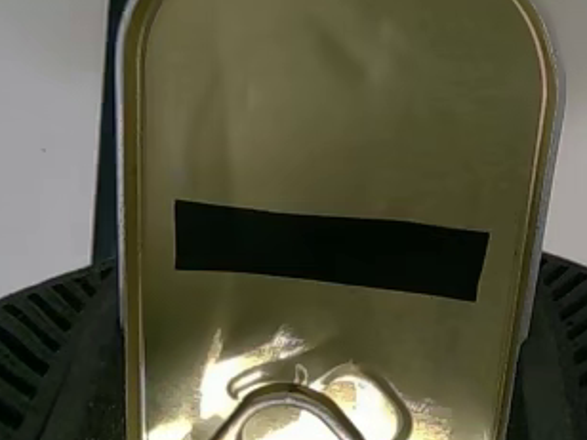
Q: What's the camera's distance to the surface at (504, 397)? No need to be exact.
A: 10 cm.
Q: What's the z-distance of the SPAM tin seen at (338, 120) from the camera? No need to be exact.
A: 9 cm.
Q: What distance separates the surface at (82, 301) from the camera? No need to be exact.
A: 11 cm.
